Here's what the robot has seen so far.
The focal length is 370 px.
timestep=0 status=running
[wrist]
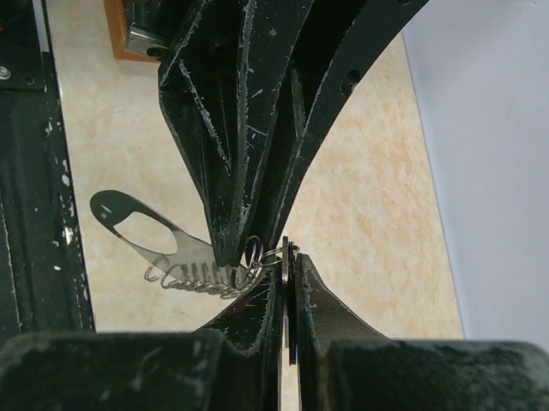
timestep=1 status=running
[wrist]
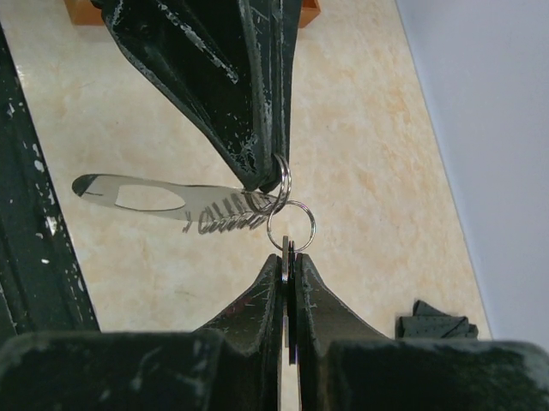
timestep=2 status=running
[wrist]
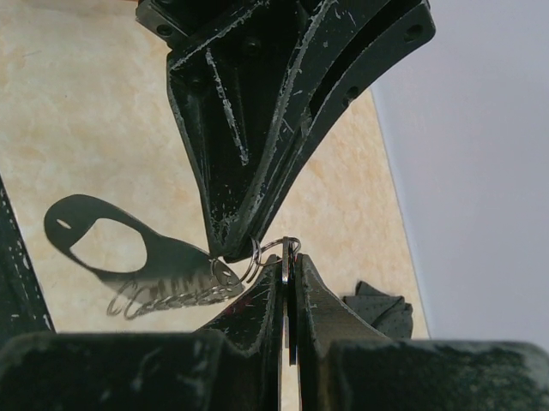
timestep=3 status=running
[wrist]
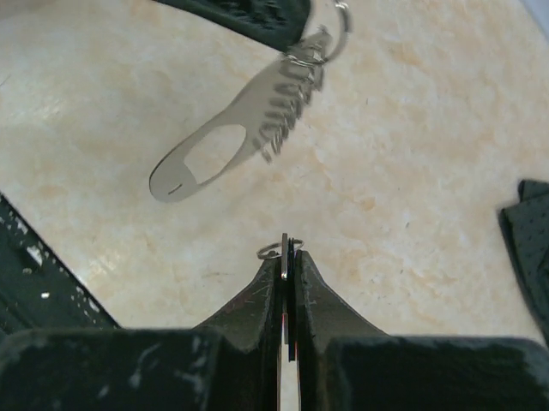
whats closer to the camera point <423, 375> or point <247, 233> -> Point <423, 375> is the nearer one.
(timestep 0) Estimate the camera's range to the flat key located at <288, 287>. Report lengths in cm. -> I'd estimate 10.8 centimeters.
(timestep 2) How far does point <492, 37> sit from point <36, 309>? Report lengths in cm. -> Best guess: 82.2 centimeters.
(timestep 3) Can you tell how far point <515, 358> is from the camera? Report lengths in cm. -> Close to 3.1 centimeters.
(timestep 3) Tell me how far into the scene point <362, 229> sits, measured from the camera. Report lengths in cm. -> Looks like 42.2 centimeters.
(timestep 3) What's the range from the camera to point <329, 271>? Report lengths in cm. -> I'd say 40.4 centimeters.
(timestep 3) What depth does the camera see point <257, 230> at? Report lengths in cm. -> About 39.1 centimeters.
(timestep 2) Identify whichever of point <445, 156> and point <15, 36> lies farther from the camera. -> Point <445, 156> is further away.
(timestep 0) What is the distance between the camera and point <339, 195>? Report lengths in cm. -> Approximately 65.0 centimeters.
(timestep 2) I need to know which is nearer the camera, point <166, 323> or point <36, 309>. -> That's point <36, 309>.
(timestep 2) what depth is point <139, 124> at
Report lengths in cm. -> The camera is 47.3 centimeters from point <139, 124>.
